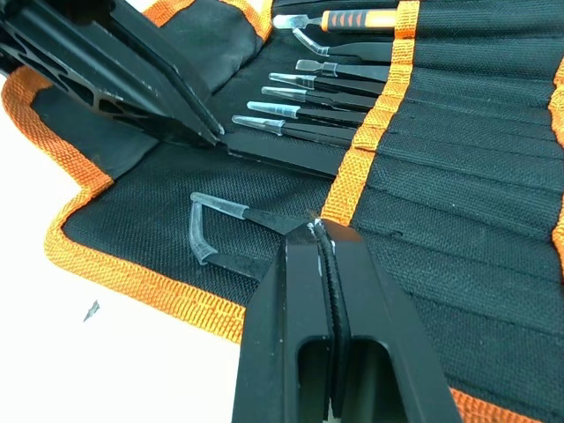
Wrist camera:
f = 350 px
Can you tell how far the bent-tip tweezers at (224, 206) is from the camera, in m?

Roughly 0.123 m

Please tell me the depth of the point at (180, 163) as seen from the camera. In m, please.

Roughly 0.141 m

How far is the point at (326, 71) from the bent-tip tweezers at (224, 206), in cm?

Roughly 10.1 cm

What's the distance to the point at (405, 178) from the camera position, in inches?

Roughly 4.8 in

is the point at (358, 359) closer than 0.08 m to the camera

Yep

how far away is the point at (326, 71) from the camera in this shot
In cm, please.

Roughly 18.1 cm

